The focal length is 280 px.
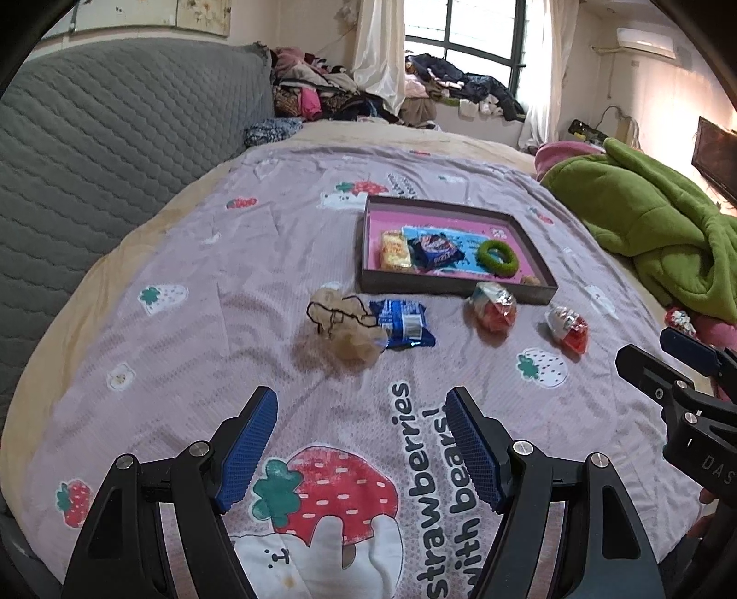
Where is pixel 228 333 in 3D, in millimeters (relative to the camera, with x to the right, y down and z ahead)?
(-151, 20, 291)

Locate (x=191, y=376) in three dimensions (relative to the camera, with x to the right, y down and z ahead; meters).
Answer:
(-0.175, 0.061, 0.245)

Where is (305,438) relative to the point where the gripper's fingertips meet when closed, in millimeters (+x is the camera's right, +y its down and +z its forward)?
(-49, 67, 88)

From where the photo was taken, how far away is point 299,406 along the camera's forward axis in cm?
23.9

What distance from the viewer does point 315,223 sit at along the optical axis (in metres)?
0.473

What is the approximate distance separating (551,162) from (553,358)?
78.7cm

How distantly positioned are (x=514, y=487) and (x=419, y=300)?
1.013 feet

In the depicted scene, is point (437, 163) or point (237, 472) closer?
point (237, 472)

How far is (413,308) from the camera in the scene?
327mm

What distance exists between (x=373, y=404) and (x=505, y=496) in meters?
0.197

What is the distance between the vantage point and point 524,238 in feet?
1.507

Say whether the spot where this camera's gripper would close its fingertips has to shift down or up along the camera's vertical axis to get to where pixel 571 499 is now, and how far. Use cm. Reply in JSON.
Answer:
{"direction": "down", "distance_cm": 2.1}

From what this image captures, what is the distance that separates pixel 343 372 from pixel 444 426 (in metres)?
0.108

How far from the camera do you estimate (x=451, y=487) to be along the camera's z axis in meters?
0.191

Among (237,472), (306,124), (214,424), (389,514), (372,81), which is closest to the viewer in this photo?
(237,472)

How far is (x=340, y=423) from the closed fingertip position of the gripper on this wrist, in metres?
0.119

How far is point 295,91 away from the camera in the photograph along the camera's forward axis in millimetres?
1316

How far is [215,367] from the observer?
0.847ft

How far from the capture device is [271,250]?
0.410m

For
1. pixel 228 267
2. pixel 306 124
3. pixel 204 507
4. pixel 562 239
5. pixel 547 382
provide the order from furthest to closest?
pixel 306 124, pixel 562 239, pixel 228 267, pixel 547 382, pixel 204 507

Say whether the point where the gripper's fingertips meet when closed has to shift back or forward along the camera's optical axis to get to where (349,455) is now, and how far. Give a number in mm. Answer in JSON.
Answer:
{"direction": "forward", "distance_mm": 81}

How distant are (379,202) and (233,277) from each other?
0.985ft

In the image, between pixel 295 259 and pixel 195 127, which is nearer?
pixel 295 259

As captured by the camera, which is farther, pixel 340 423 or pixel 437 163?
pixel 437 163

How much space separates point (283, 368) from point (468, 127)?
295.9 centimetres

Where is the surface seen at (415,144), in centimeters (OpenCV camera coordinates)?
(21.3, -71.7, 102.3)

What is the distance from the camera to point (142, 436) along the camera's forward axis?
0.186m
